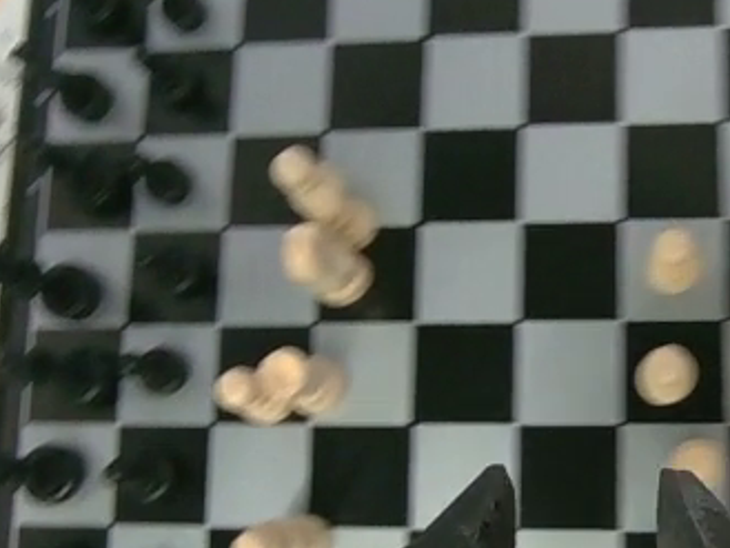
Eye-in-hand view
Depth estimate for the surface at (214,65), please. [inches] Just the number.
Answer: 13.6
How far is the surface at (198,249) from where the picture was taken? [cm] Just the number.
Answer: 33.1
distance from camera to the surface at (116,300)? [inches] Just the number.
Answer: 13.2
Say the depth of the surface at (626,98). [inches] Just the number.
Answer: 11.8
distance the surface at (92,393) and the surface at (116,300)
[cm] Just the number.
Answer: 3.2
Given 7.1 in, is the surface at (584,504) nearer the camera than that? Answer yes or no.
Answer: No.
